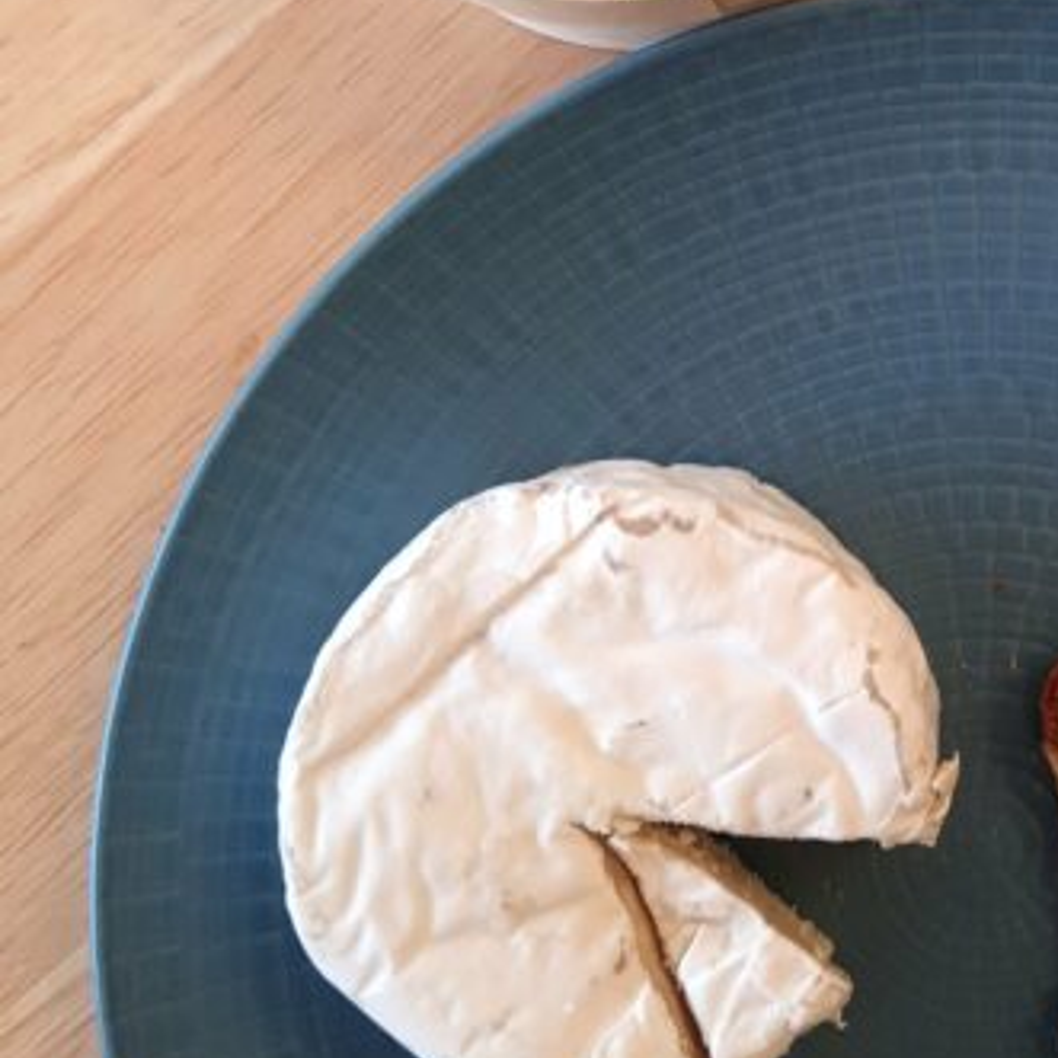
The width across the cut wedge of cheese at x=592, y=781 works out to eight centimetres.
The camera is separated from the cut wedge of cheese at x=592, y=781 by forty-two centimetres.
